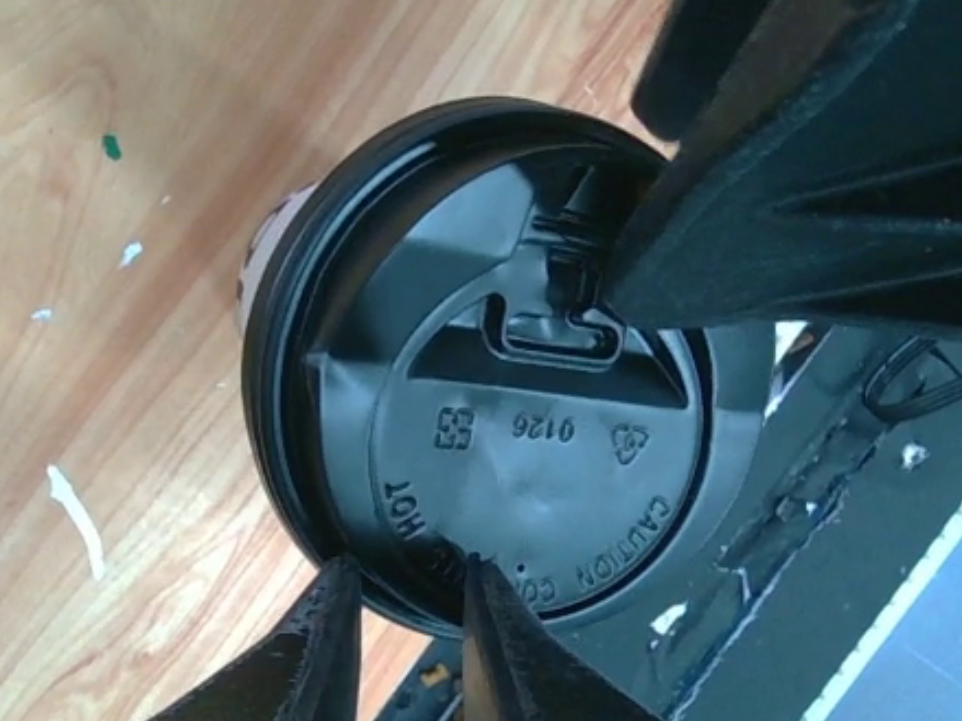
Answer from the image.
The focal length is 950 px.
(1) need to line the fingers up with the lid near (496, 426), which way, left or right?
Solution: Right, that's it.
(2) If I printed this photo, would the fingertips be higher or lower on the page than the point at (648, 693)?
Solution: In the photo, the fingertips appear higher than the point at (648, 693).
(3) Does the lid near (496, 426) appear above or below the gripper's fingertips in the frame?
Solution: In the frame, the lid near (496, 426) is above the gripper's fingertips.
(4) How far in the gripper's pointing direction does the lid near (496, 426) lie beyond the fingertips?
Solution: Estimated 0.016 m.
